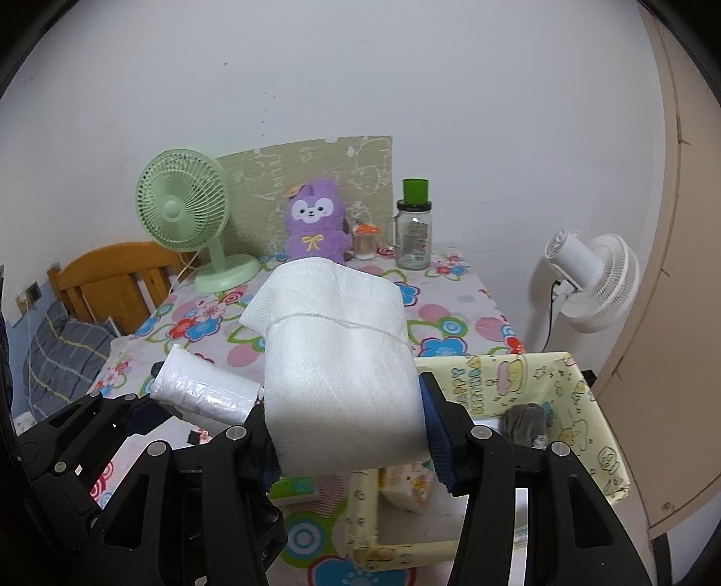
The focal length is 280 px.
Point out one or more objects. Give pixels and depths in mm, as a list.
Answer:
- yellow patterned box (505, 383): 221 mm

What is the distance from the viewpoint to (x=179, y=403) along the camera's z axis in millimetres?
110

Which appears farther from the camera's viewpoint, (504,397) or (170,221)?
(170,221)

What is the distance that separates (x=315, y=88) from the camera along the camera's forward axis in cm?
47.9

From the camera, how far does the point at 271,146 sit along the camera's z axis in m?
0.556

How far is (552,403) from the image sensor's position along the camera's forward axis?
0.691 ft

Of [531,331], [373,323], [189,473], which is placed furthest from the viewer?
[531,331]

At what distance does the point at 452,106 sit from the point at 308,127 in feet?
1.122

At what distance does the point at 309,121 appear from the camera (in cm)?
52.7

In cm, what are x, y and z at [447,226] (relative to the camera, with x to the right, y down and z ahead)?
(22.7, -21.0, 66.3)

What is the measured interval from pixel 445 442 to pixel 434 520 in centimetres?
17.5

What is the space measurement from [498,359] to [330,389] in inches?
7.17

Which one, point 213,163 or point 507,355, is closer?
point 507,355

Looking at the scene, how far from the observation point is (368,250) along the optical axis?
0.623 metres

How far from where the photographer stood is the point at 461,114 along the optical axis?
503mm

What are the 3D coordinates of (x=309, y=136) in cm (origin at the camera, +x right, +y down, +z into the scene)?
(-11.2, -39.9, 54.7)

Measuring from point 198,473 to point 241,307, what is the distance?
472 millimetres

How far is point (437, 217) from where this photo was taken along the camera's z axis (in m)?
0.652
